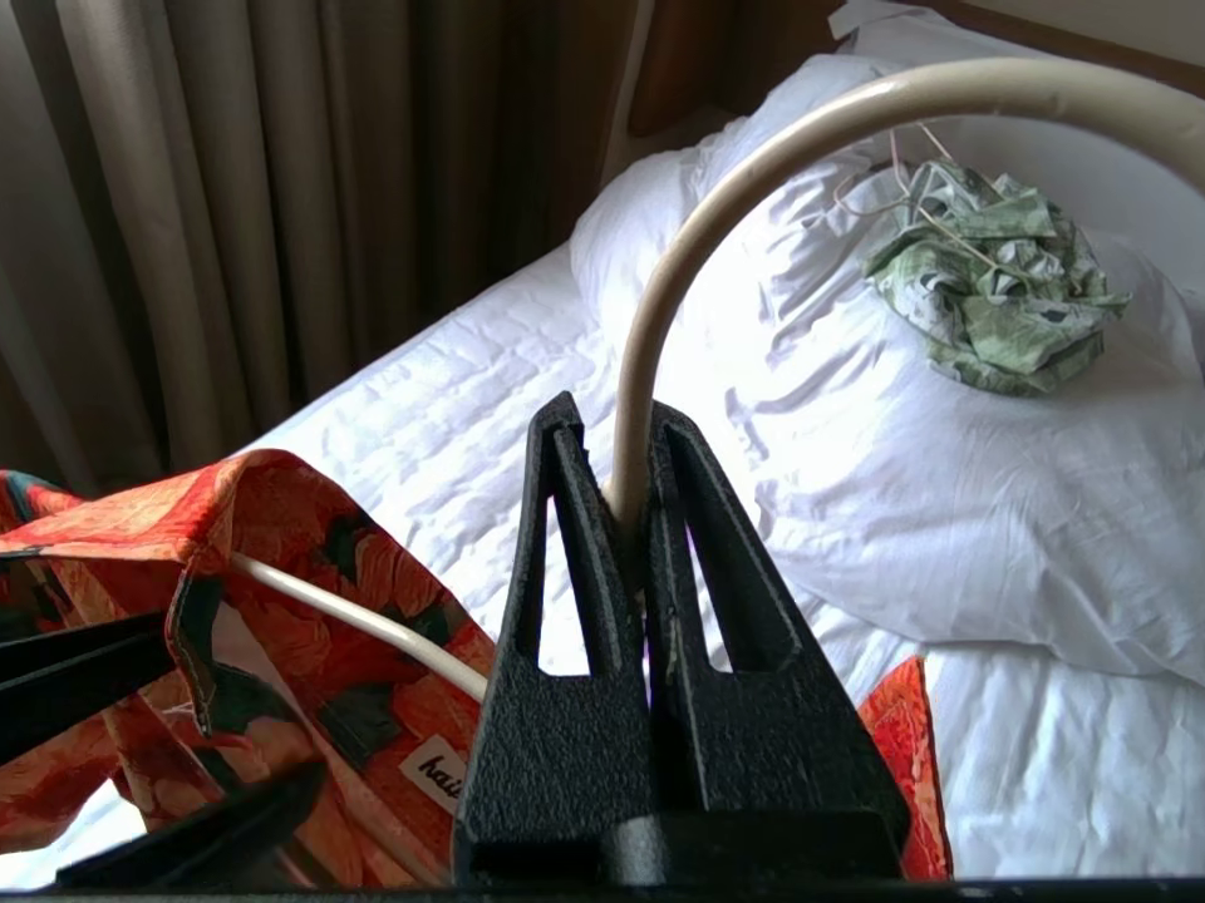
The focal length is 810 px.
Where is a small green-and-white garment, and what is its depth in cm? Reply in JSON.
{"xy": [1013, 317], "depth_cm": 82.7}
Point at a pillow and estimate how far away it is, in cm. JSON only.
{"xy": [1108, 186], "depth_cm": 118.4}
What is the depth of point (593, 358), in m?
1.231
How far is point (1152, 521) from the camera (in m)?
0.832
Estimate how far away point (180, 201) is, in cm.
143.4
